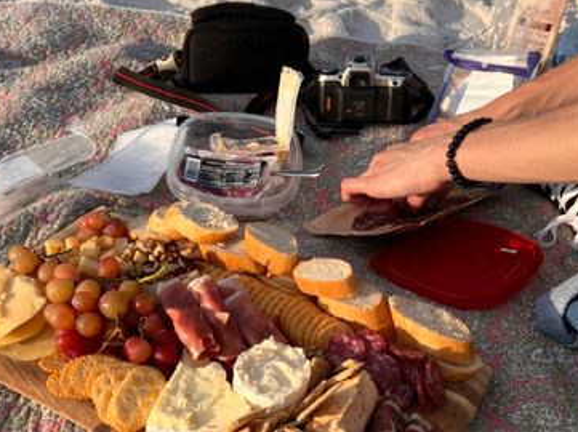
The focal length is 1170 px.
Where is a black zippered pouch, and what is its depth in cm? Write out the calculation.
Pixel: (226, 55)
Opposite edges: (122, 85), (305, 31)
Apparent span = √((305 - 122)² + (85 - 31)²) = 191 px
Actual span ≈ 22.0 cm
Depth = focal length × actual span / apparent span = 1170 × 22.0 / 191 = 134.8 cm
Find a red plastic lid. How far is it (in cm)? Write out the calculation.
Pixel: (460, 263)
Opposite edges: (370, 263), (540, 263)
Apparent span = 540 - 370 = 170 px
Actual span ≈ 16.3 cm
Depth = focal length × actual span / apparent span = 1170 × 16.3 / 170 = 112.2 cm
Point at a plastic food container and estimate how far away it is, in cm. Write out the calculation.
Pixel: (232, 164)
Opposite edges: (172, 149), (300, 183)
Apparent span = √((300 - 172)² + (183 - 149)²) = 132 px
Actual span ≈ 13.5 cm
Depth = focal length × actual span / apparent span = 1170 × 13.5 / 132 = 119.7 cm
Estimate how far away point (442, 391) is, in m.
0.960
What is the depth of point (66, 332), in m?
0.956
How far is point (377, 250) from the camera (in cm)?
114.3
